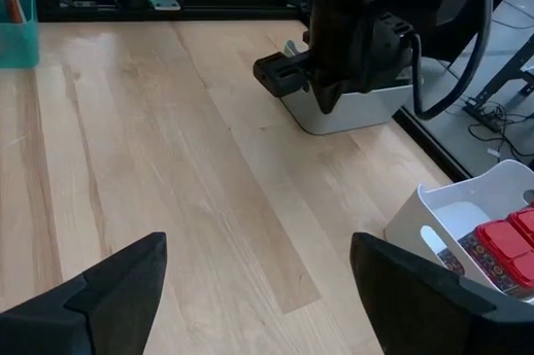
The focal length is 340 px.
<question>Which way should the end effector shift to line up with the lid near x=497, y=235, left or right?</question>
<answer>right</answer>
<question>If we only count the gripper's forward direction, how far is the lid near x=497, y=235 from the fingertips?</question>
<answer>19.5 centimeters</answer>
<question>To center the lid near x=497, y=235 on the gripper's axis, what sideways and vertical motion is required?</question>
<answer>25.6 centimeters to the right, 10.4 centimeters down</answer>
